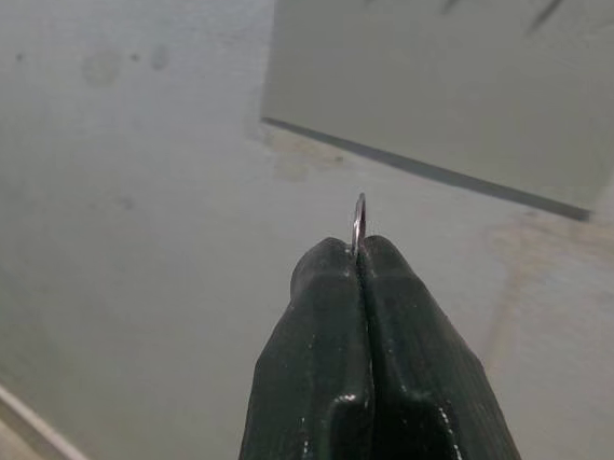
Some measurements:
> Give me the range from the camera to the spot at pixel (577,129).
approximately 29.3 cm
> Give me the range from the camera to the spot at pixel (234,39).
approximately 41.0 cm
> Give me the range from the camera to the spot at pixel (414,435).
approximately 5.7 cm
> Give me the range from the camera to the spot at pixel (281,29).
approximately 38.3 cm
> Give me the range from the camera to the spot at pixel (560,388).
approximately 33.6 cm
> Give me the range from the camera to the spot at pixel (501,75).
approximately 30.7 cm
